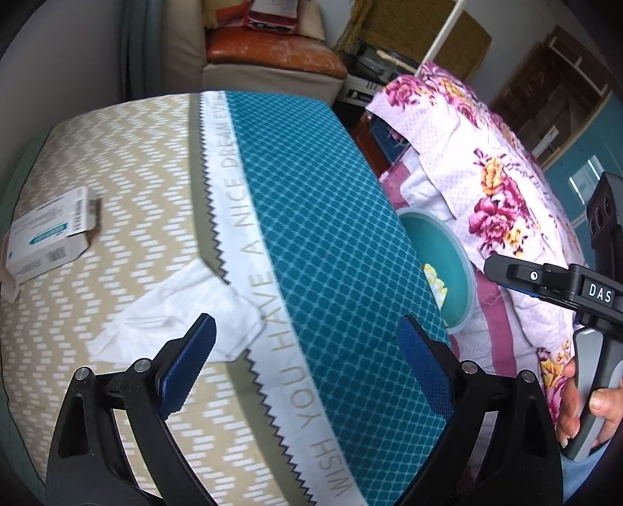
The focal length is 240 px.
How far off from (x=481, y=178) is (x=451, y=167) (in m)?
0.081

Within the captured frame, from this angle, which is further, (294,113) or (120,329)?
(294,113)

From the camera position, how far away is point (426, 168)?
51.6 centimetres

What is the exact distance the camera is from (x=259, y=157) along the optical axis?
271 millimetres

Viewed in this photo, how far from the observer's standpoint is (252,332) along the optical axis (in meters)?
0.180

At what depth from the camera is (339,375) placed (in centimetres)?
18.6

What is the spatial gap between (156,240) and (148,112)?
23.4 centimetres

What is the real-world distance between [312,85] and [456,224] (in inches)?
34.58

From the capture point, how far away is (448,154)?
47.3 cm

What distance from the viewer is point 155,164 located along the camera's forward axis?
0.223m

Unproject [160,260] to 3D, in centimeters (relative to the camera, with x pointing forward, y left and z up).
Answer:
(18.3, 12.7, -0.6)

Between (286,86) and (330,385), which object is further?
(286,86)

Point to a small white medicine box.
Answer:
(47,236)

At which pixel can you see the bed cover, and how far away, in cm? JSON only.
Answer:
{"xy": [312, 218], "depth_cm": 25.3}

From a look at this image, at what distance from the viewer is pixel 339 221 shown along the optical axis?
264 mm

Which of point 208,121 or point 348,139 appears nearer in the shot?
point 208,121

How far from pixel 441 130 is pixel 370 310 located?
1.778 ft

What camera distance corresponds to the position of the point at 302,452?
145 mm

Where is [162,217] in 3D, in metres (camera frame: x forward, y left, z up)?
(0.200, 0.138, 0.035)

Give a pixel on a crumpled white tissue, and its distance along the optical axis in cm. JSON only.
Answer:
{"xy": [175, 308], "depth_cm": 17.0}
